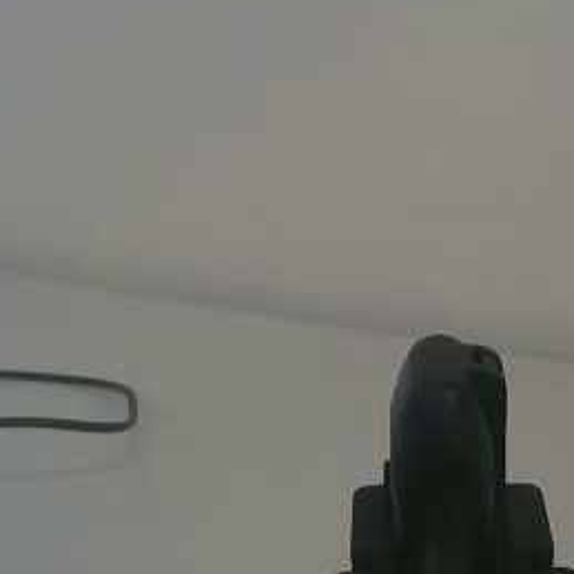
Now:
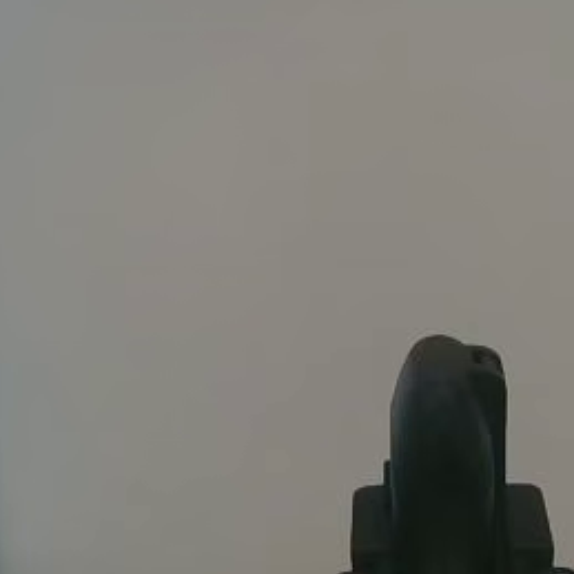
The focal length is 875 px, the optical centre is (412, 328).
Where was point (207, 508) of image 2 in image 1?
[79, 142]
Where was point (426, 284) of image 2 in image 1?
out of view
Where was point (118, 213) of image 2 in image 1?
out of view
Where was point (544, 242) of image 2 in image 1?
out of view
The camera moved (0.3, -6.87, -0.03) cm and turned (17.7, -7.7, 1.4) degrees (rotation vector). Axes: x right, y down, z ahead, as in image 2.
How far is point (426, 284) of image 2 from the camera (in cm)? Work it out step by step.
Match in image 1: out of view, so can't triangulate
Depth ≈ 58.4 cm
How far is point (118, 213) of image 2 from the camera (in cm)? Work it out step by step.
Match in image 1: out of view, so can't triangulate
Depth ≈ 67.7 cm
